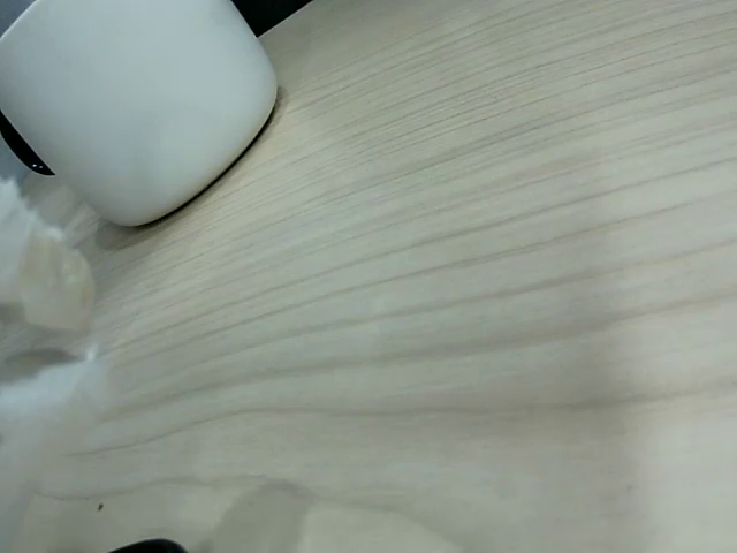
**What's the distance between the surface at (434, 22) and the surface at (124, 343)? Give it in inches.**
I get 4.6 inches.

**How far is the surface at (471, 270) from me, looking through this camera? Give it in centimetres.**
Close to 10.3 centimetres.

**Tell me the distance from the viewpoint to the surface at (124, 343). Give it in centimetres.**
The surface at (124, 343) sits about 15.1 centimetres away.

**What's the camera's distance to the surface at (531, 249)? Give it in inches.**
About 3.9 inches.

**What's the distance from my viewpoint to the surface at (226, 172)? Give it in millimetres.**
183 millimetres from the camera.

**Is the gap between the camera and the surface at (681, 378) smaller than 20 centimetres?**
Yes.

